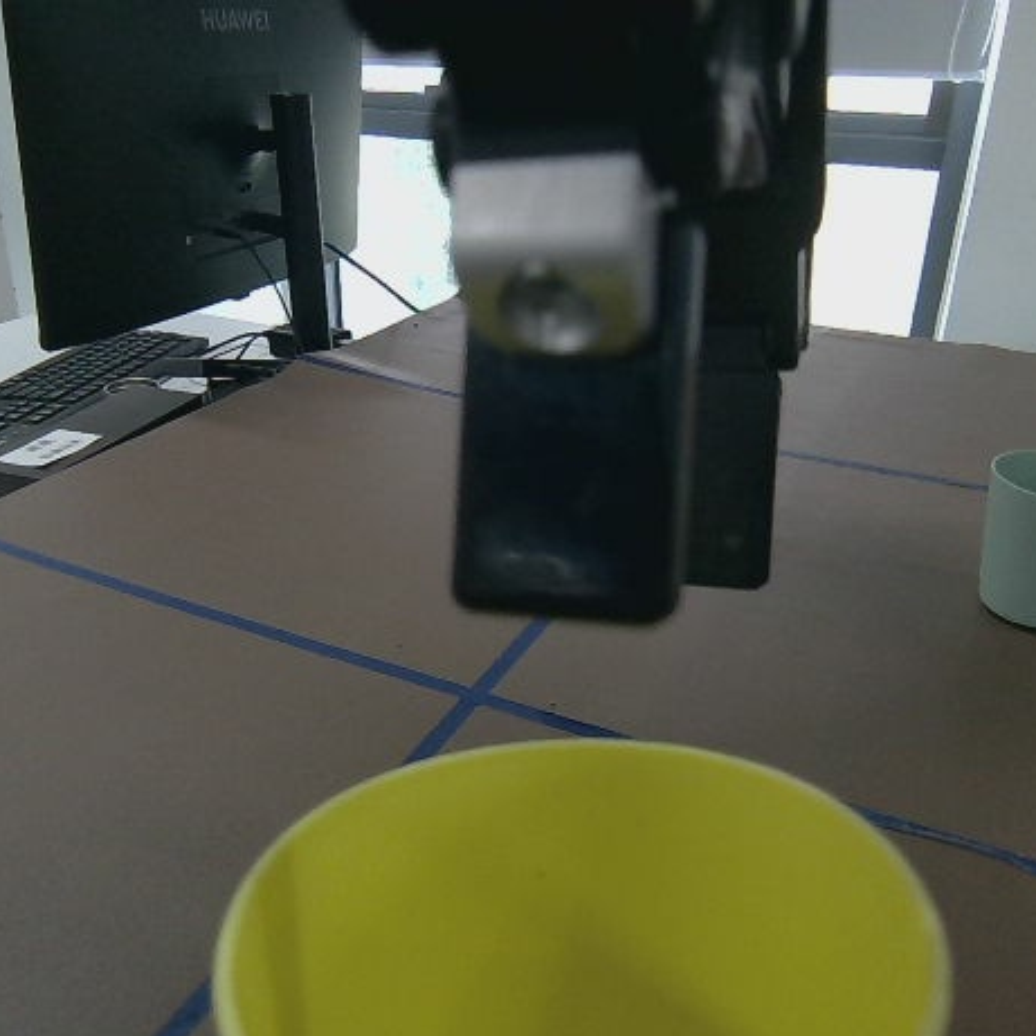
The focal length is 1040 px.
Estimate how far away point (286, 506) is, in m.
0.718
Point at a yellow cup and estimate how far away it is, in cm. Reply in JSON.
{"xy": [544, 909], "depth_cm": 14.2}
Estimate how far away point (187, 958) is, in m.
0.379
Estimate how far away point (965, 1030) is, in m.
0.357
